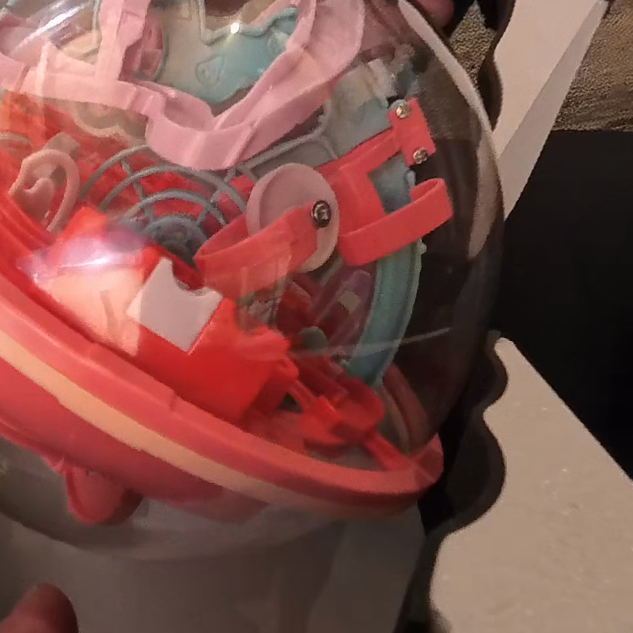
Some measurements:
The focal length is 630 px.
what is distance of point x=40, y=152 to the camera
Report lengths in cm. 10
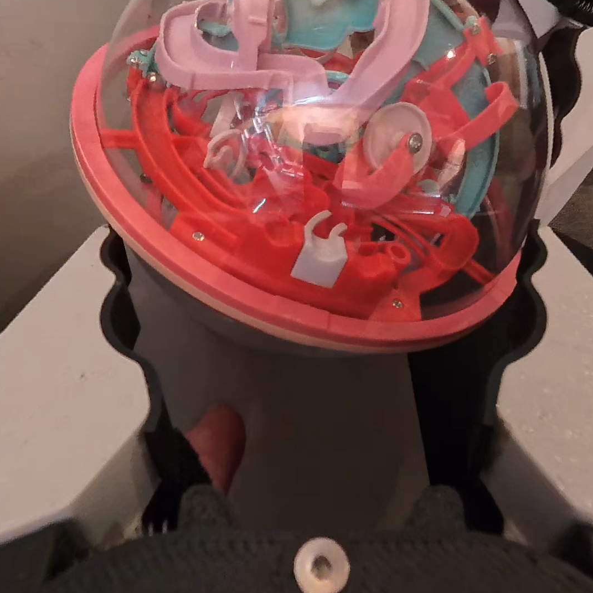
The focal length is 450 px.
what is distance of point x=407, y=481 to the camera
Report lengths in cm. 24
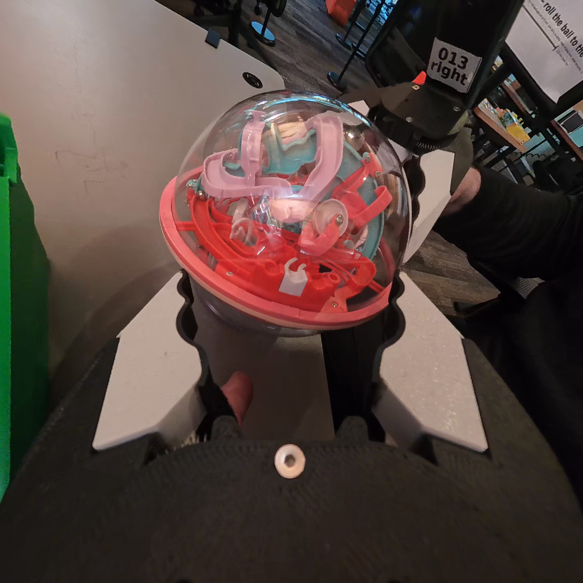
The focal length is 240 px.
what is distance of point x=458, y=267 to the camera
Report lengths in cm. 209
